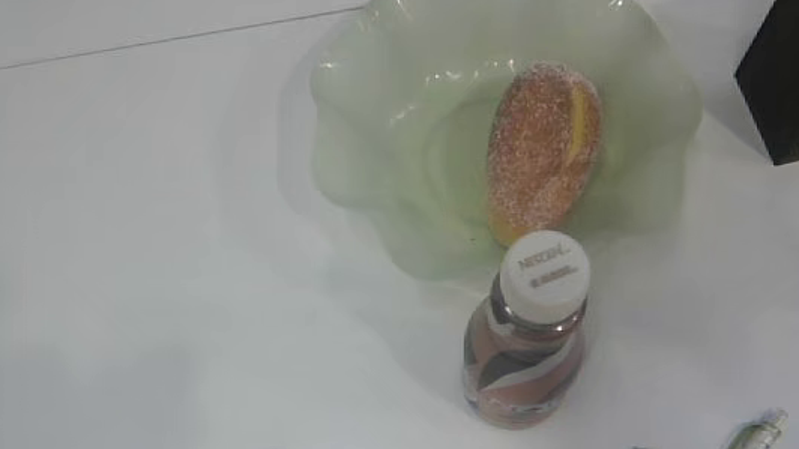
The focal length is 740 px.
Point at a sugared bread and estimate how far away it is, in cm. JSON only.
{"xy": [538, 146], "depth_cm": 39.6}
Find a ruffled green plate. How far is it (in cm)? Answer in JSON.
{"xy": [367, 155], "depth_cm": 43.7}
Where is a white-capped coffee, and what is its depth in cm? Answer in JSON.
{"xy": [529, 343], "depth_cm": 28.9}
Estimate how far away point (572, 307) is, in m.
0.265
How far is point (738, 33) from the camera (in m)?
0.497
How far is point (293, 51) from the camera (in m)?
0.492
